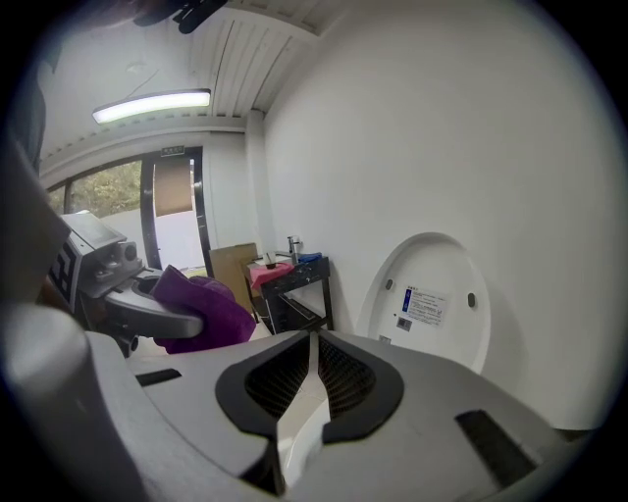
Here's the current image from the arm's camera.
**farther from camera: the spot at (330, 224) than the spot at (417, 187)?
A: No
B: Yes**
B

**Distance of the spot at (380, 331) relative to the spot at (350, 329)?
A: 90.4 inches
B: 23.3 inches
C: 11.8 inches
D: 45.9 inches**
B

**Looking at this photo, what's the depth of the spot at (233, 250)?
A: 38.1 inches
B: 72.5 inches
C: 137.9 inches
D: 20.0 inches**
B

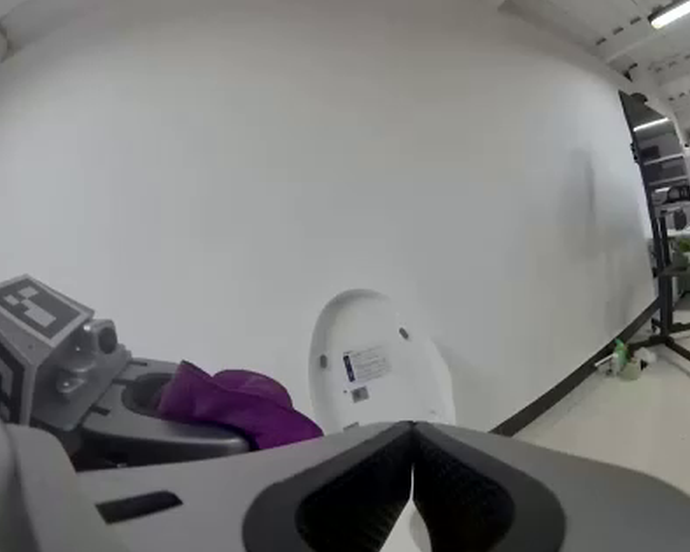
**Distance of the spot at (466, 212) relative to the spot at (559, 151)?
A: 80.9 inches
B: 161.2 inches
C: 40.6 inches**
C

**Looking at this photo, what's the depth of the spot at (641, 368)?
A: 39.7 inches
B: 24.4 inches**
A

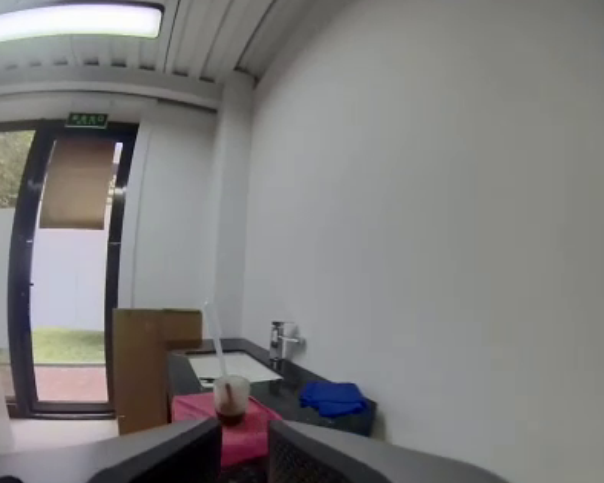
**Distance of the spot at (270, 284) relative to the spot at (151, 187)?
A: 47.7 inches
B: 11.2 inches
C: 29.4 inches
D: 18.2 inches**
A

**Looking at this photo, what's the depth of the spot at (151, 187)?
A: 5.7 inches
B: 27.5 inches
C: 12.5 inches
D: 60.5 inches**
D

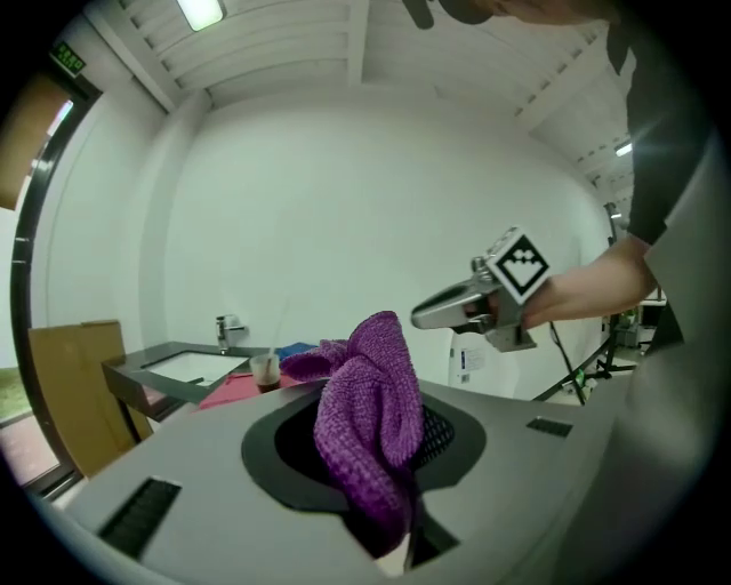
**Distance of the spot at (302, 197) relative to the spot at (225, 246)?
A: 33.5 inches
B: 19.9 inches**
B

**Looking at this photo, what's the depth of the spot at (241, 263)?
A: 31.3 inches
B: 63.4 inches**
A

